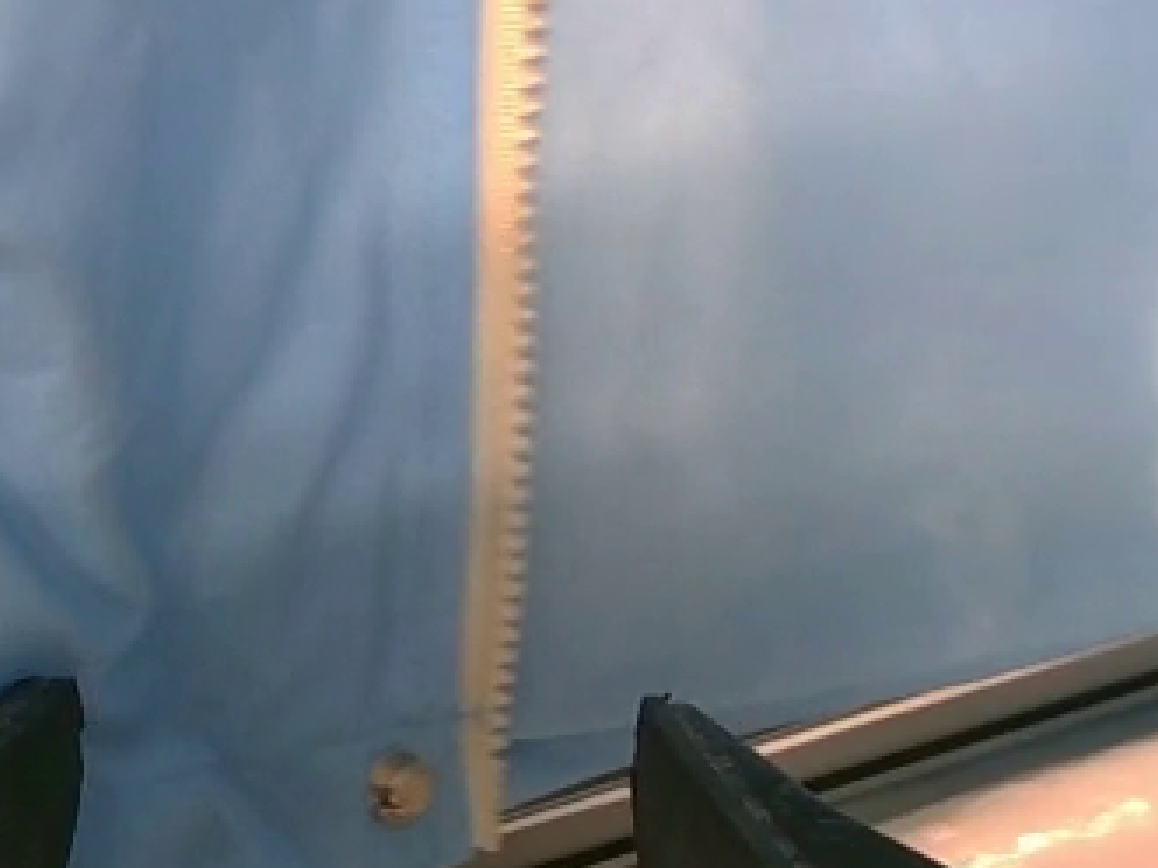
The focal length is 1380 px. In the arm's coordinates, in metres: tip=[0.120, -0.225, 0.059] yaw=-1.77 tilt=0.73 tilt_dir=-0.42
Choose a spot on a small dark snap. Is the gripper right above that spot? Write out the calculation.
Small dark snap: pixel (404, 785)
Spot straight below the gripper: (320, 673)
Offset right in the image: about 0.010 m
Offset up in the image: about -0.016 m
Image right, in the arm's axes = (cos(yaw), sin(yaw)) = (cos(-1.77), sin(-1.77)) = (-0.198, -0.980)
Image up, in the arm's axes = (-sin(yaw), cos(yaw)) = (0.980, -0.198)
Move = offset right * image right + offset up * image up = 0.010 * (-0.198, -0.980) + (-0.016) * (0.980, -0.198) = (-0.018, -0.007) m
Goal = tip + move = (0.120, -0.225) + (-0.018, -0.007) = (0.102, -0.232) m
Length of the move = sqrt((-0.018)^2 + (-0.007)^2) = 0.019 m
Lined up (within 0.02 m)? 0.019 < 0.02, so yes
